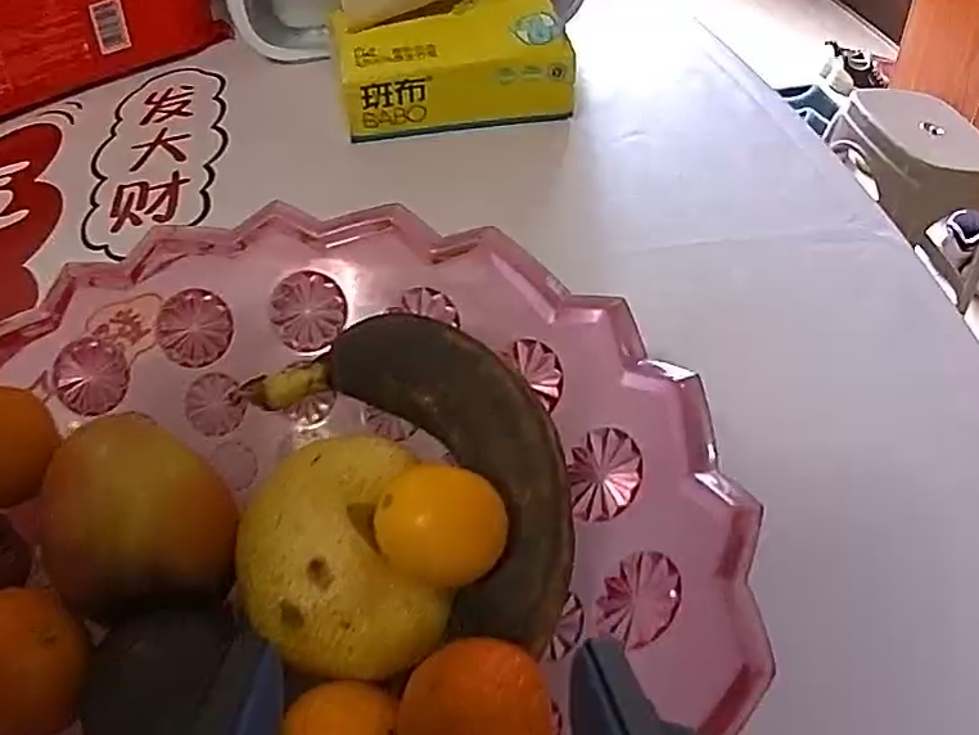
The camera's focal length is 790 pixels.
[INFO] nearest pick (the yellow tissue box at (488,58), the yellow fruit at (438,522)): yellow fruit
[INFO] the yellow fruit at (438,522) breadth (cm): 3.5
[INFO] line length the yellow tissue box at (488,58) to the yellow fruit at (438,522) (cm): 30.5
